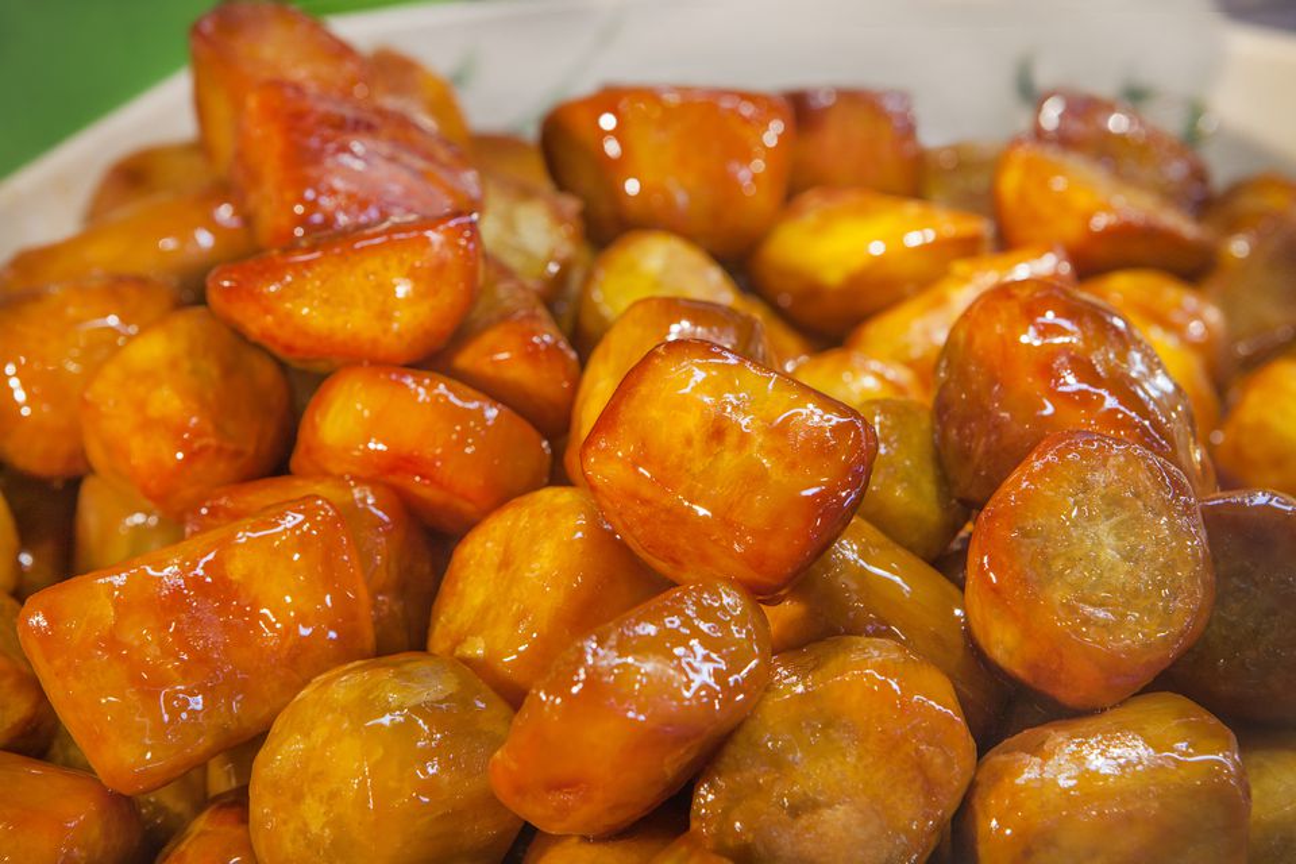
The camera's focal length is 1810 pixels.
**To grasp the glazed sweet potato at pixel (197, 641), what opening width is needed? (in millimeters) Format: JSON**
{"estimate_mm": 34}

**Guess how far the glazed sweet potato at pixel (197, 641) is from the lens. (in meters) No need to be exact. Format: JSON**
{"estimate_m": 0.30}

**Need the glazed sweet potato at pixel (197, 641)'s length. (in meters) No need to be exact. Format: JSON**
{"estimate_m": 0.06}

